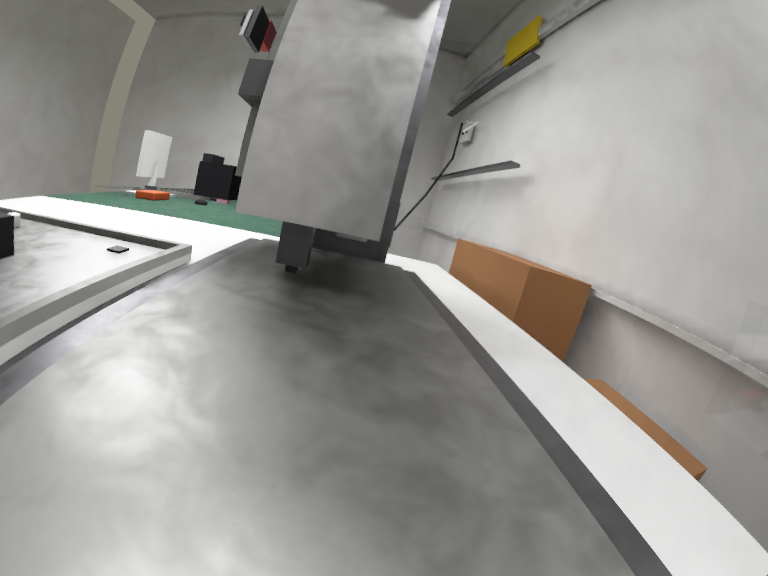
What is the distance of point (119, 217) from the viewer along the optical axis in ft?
2.893

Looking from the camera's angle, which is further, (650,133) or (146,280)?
(650,133)

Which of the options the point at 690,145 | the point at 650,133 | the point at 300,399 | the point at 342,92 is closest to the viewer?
the point at 300,399

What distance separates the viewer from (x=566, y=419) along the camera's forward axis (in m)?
0.357

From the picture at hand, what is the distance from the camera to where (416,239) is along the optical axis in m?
3.402

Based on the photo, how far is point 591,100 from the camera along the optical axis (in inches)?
40.04

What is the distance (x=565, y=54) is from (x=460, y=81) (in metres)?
2.079

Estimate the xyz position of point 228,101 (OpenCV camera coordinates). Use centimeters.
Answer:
(-166.6, -199.9, 274.3)

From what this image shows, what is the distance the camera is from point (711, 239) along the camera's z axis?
20.12 inches

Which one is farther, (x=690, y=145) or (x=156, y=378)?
(x=690, y=145)

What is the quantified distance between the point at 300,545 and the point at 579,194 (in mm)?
1390

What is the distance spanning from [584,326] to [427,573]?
1.123 m

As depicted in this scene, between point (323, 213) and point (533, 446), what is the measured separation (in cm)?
35.3

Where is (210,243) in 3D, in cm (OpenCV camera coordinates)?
(-50.4, -12.9, 83.1)

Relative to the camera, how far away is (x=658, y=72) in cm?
63.4

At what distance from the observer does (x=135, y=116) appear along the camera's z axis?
2.581m

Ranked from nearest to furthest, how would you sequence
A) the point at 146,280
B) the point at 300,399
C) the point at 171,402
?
the point at 171,402
the point at 300,399
the point at 146,280

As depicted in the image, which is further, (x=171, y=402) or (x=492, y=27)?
(x=492, y=27)

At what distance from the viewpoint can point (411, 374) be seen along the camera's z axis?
0.279m

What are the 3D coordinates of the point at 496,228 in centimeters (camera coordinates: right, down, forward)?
(66.7, -35.3, 179.7)

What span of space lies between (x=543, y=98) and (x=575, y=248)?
951 mm

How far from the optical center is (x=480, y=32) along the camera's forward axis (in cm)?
228.0

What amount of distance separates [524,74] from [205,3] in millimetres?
3400
